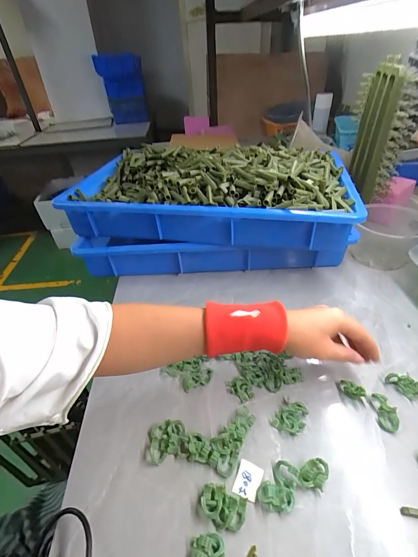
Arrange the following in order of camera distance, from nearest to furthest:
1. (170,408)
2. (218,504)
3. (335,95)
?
(218,504)
(170,408)
(335,95)

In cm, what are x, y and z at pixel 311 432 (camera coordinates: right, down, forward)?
(12.4, 18.6, 35.2)

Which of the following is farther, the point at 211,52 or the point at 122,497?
the point at 211,52

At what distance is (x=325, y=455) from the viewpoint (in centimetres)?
33.3

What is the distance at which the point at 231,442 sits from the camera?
1.111ft

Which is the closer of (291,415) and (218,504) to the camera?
(218,504)

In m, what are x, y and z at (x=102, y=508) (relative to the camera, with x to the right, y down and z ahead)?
(-0.112, 0.239, 0.304)

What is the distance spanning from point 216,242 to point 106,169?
0.378 m

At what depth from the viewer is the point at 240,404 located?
386mm

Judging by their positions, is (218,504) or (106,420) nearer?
(218,504)

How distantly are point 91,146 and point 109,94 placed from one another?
0.956 m

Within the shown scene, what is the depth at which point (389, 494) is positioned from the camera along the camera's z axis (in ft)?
0.993

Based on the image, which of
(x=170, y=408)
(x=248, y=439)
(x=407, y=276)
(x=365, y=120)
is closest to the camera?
(x=248, y=439)

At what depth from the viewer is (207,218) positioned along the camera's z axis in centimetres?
51.5

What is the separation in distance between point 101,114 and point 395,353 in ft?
9.139

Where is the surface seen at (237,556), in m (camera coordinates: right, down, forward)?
(0.026, 0.257, 0.269)

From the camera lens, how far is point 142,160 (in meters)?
0.753

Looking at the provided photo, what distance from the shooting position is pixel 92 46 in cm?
215.5

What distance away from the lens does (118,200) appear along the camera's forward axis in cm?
56.7

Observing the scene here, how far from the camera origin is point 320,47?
1131mm

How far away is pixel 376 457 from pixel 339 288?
29.7 cm

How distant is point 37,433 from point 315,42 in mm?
1589

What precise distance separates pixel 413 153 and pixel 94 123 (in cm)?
186.0
